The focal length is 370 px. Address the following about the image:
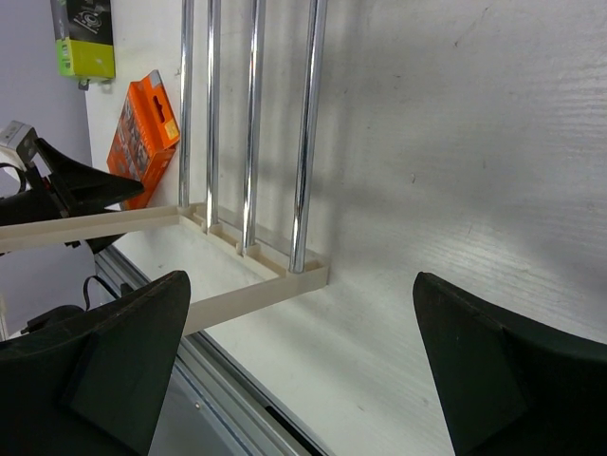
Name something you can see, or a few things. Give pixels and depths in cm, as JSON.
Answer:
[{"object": "orange box", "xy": [142, 132], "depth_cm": 42.3}]

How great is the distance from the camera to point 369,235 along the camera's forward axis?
231 mm

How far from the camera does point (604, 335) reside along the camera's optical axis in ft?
0.486

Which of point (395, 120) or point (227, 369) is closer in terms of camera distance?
point (395, 120)

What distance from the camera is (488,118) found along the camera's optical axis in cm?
16.9

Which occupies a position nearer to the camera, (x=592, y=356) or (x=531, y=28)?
(x=592, y=356)

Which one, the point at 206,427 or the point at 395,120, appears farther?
the point at 206,427

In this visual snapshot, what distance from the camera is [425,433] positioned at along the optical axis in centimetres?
22.2

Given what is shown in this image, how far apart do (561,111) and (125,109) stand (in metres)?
0.453

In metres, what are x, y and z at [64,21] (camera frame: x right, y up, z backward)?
(-0.322, 0.278, -0.501)

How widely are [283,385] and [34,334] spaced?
0.276m

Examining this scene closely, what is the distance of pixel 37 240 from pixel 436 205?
10.96 inches

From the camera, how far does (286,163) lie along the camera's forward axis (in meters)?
0.281

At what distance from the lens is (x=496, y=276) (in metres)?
0.177

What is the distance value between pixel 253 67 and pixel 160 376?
8.03 inches

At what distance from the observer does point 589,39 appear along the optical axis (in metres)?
0.138

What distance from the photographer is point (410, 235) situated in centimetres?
20.9

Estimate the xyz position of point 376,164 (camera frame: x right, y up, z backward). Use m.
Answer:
(0.044, 0.036, -0.220)
